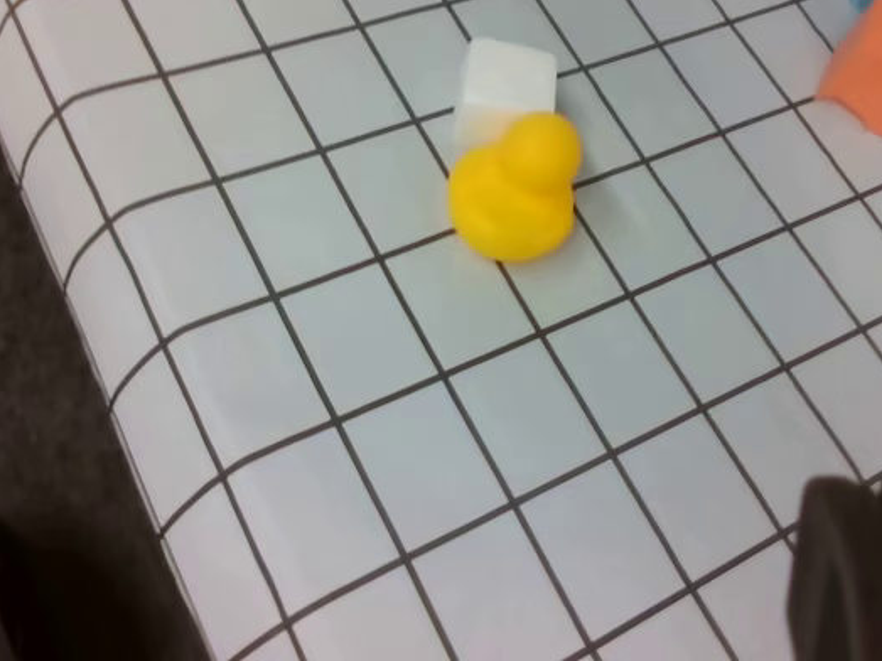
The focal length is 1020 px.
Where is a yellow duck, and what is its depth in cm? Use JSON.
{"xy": [511, 184], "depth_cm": 34.6}
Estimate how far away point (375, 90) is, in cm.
38.2
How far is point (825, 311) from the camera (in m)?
0.384
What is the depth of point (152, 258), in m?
0.332
